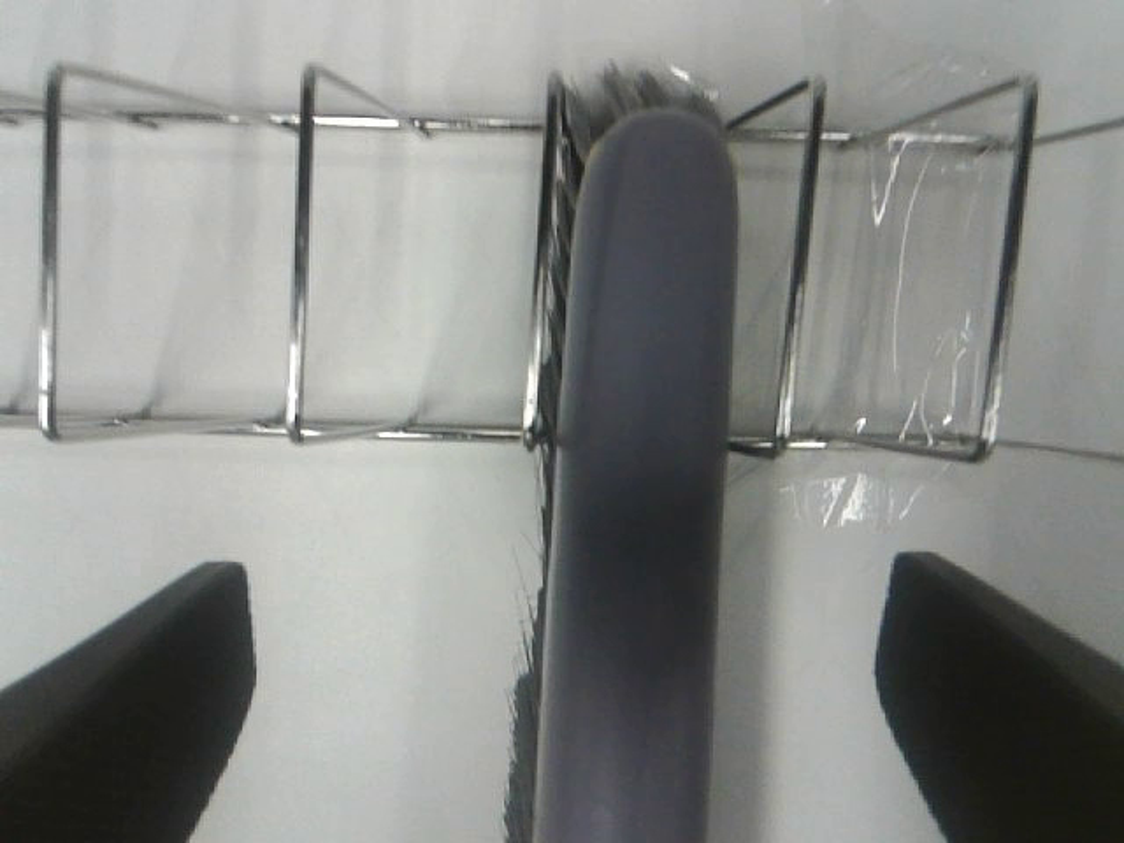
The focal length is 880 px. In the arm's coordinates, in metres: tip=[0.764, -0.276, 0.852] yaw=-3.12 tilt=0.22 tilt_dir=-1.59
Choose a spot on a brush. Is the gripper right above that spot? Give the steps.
Brush: at (633, 441)
Going straight down, the gripper lands at: (559, 569)
Offset right in the picture: about 0.011 m
Offset up in the picture: about 0.021 m
Picture right, in the arm's axes = (cos(yaw), sin(yaw)) = (cos(-3.12), sin(-3.12)) = (-1.000, -0.022)
Picture up, in the arm's axes = (-sin(yaw), cos(yaw)) = (0.022, -1.000)
Move = offset right * picture right + offset up * picture up = 0.011 * (-1.000, -0.022) + 0.021 * (0.022, -1.000) = (-0.011, -0.021) m
Goal = tip + move = (0.764, -0.276) + (-0.011, -0.021) = (0.753, -0.297) m
Length of the move = sqrt((-0.011)^2 + (-0.021)^2) = 0.024 m
Lined up (within 0.02 m)? 0.024 >= 0.02, so no
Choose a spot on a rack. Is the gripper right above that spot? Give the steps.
Rack: at (301, 246)
Going straight down, the gripper lands at: (559, 569)
Offset right in the picture: about -0.069 m
Offset up in the picture: about 0.051 m
Picture right, in the arm's axes = (cos(yaw), sin(yaw)) = (cos(-3.12), sin(-3.12)) = (-1.000, -0.022)
Picture up, in the arm's axes = (-sin(yaw), cos(yaw)) = (0.022, -1.000)
Move = offset right * picture right + offset up * picture up = -0.069 * (-1.000, -0.022) + 0.051 * (0.022, -1.000) = (0.070, -0.049) m
Goal = tip + move = (0.764, -0.276) + (0.070, -0.049) = (0.834, -0.325) m
Length of the move = sqrt(0.070^2 + (-0.049)^2) = 0.085 m
Lined up (within 0.02 m)? 0.085 >= 0.02, so no
